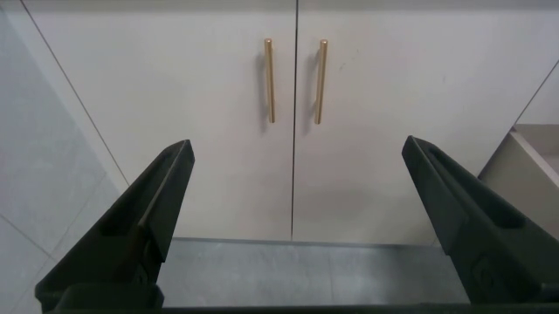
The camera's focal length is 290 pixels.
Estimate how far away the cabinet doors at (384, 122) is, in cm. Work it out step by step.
Physical span ≈ 37.4 cm
Edge pixels: (297, 122), (514, 122)
Span in the image = 514 - 297 = 217 px
Distance from the camera = focal length × physical span / span in the image = 290 × 37.4 / 217 = 50.0 cm
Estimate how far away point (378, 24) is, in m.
0.377
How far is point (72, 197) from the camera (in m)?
0.555
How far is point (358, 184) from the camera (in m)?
0.614
